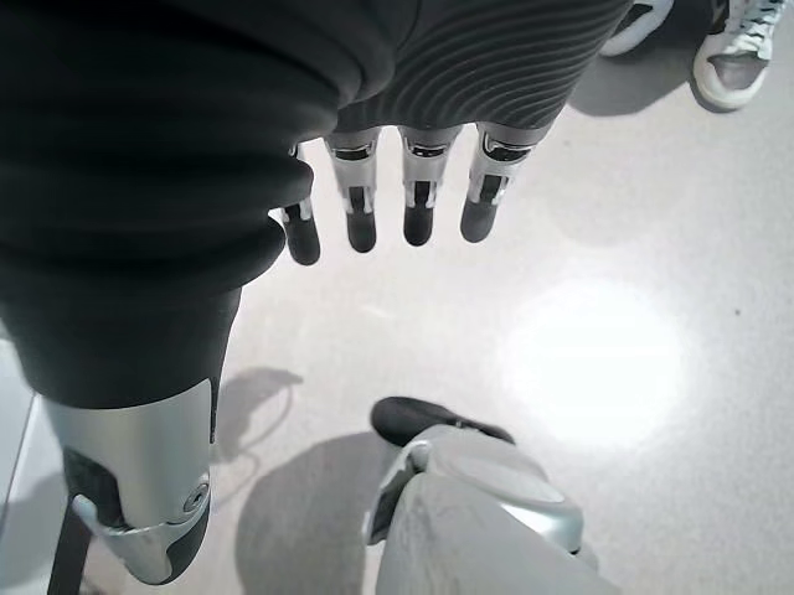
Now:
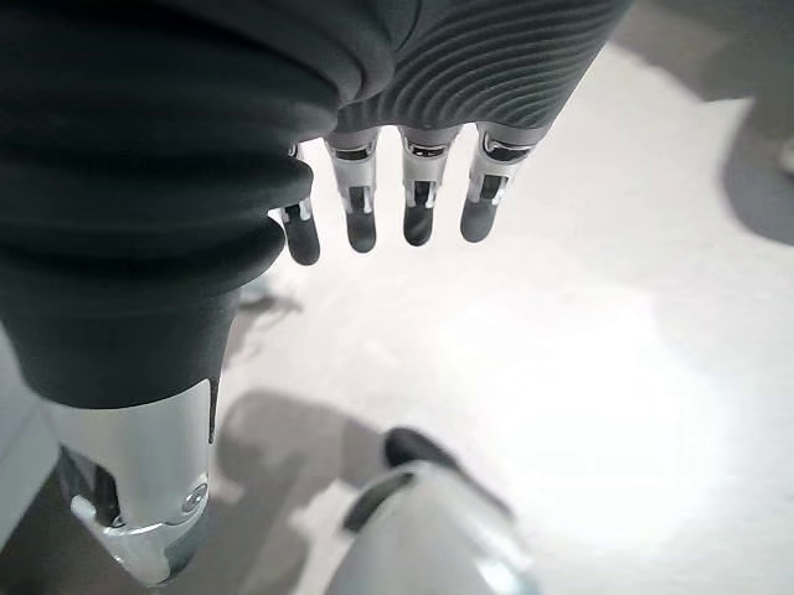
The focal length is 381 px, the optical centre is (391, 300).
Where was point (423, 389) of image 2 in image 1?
[402, 370]
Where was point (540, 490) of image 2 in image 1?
[542, 409]
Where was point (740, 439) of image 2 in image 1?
[683, 284]
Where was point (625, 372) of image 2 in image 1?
[565, 272]
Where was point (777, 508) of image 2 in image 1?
[743, 327]
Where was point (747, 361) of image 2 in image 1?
[657, 217]
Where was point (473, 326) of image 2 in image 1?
[421, 293]
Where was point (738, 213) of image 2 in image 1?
[593, 104]
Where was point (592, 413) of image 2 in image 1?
[554, 320]
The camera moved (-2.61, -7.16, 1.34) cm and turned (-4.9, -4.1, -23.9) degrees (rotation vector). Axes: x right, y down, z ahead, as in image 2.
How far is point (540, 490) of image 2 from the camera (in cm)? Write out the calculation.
Match in image 1: (542, 409)
Lens distortion: small
With the camera's turn undone = (542, 409) rotated by (4.9, 4.1, 23.9) degrees = (518, 435)
Parallax in y = 435 - 490 = -55 px
Pixels from centre = 435 - 300 = 135 px
Depth = (focal length × move down - pixels from centre × move ahead) / parallax = (381 × (-7.16) - 135 × 1.34) / (-55) = (-2727.96 - 180.9) / (-55) = -2908.86 / (-55) = 52.9 cm
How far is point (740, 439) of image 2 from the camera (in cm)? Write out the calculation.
Match in image 1: (683, 284)
Lens distortion: small
With the camera's turn undone = (683, 284) rotated by (4.9, 4.1, 23.9) degrees = (713, 382)
Parallax in y = 382 - 439 = -57 px
Pixels from centre = 382 - 300 = 82 px
Depth = (focal length × move down - pixels from centre × move ahead) / parallax = (381 × (-7.16) - 82 × 1.34) / (-57) = (-2727.96 - 109.88) / (-57) = -2837.84 / (-57) = 49.8 cm
